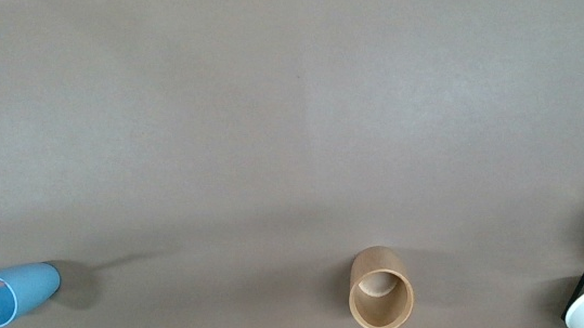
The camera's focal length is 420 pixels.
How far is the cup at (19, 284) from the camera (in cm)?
61.2
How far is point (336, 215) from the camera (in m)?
0.628
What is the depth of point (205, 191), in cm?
63.1
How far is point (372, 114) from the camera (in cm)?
59.6
